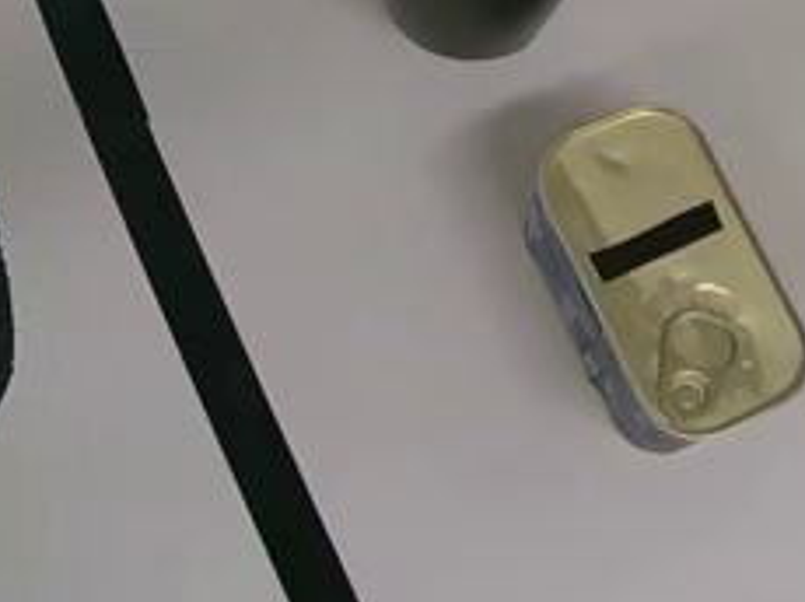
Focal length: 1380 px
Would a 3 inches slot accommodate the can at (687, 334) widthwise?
Yes
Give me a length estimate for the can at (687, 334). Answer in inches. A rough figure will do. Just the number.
4
